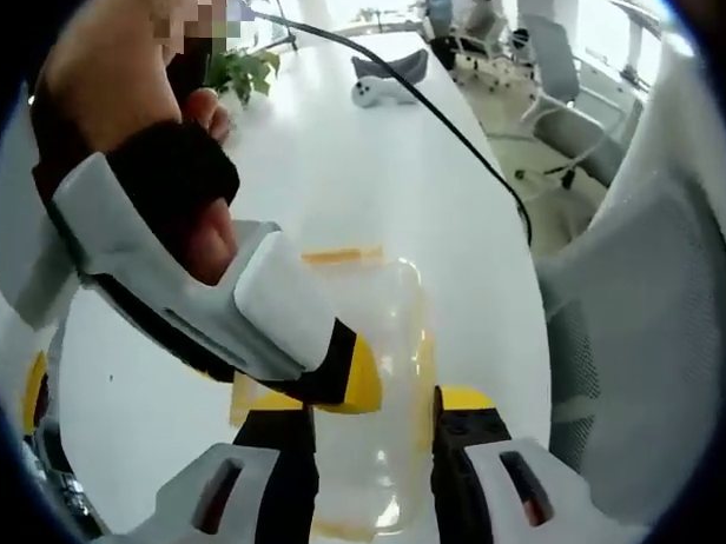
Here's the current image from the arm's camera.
The camera is separated from the point at x=365, y=422 by 6.7in.
From the viewpoint of this photo, the point at x=538, y=349 is 6.6in away.
A string stretched from the point at x=483, y=123 to the white worktop seen at x=371, y=165 would measure 70.7in.
